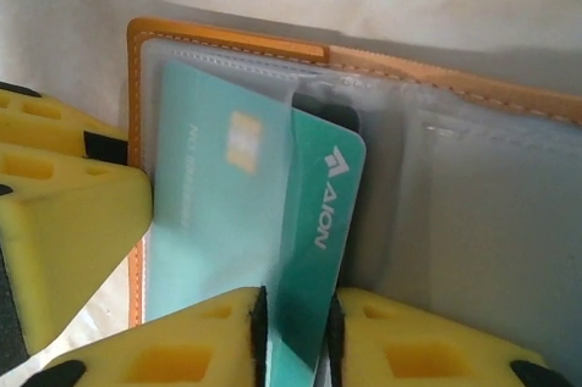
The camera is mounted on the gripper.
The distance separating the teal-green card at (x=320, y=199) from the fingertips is 2.5 cm.
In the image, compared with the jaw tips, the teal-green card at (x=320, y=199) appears higher.
